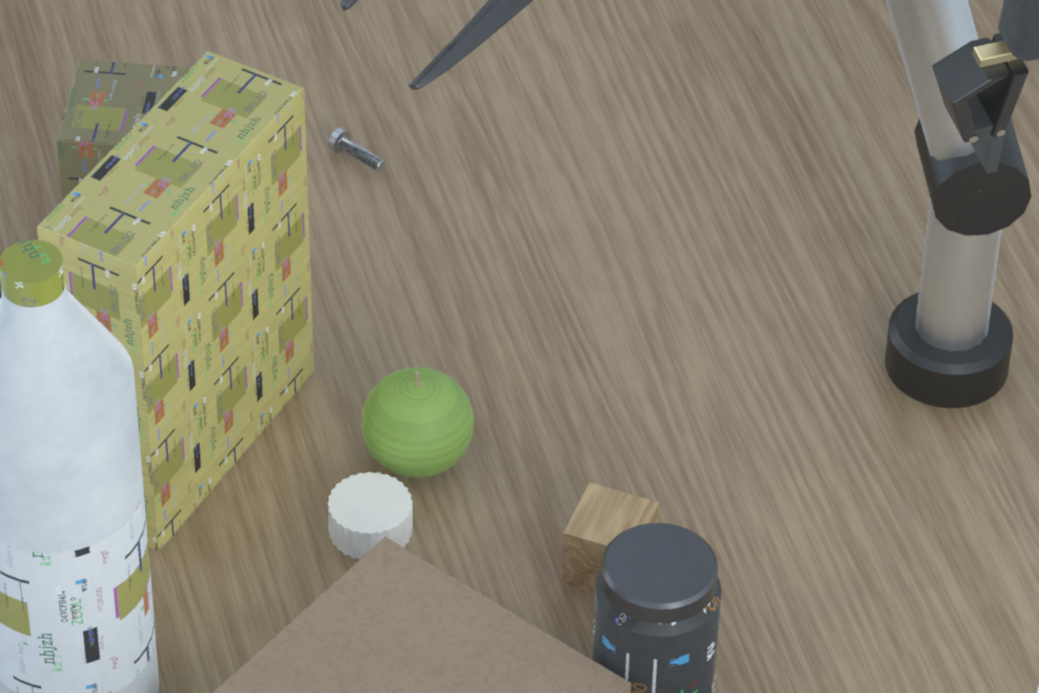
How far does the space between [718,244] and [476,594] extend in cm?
35.5

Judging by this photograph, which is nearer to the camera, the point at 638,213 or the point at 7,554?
the point at 7,554

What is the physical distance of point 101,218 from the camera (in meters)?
1.976

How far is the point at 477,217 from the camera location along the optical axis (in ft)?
7.541

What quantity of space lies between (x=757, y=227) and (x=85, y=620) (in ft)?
1.817

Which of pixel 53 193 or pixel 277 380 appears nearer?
pixel 277 380

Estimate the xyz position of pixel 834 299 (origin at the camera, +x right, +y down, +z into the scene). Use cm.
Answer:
(18.5, -2.7, 225.2)

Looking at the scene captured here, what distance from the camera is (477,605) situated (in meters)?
2.015

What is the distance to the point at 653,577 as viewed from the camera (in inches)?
77.23

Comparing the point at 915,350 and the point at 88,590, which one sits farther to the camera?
the point at 915,350

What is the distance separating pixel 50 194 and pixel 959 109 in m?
0.645

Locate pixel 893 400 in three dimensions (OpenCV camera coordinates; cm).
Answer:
(21.3, 3.1, 219.3)

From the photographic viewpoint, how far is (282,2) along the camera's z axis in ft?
8.006

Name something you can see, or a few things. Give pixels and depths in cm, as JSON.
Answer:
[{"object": "jar", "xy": [658, 609], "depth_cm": 194.9}, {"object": "box", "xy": [199, 272], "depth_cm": 201.9}]

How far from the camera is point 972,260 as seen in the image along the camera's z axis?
212.4 cm

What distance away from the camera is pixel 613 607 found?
196.9cm

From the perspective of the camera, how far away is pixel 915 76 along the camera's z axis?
6.677ft

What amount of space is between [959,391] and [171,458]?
0.449 metres
